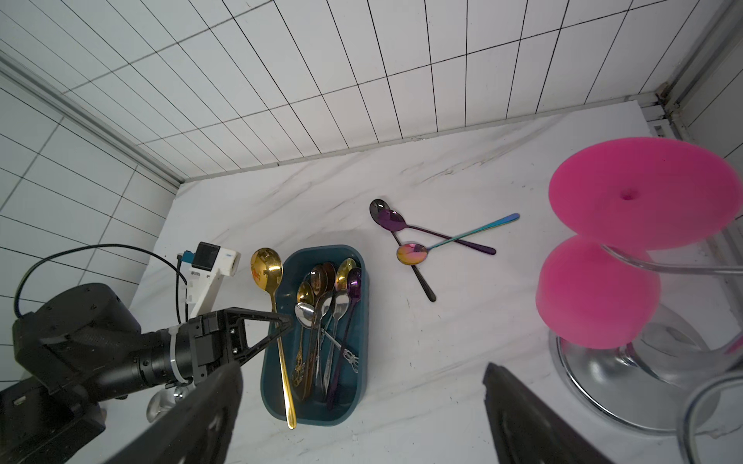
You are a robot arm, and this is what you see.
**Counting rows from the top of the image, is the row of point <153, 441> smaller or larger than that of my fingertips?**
larger

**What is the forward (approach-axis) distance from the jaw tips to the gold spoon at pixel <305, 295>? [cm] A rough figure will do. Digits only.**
32

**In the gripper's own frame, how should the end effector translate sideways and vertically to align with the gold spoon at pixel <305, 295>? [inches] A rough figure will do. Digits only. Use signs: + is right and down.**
(-4, 9)

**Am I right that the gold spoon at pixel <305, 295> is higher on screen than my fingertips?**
yes

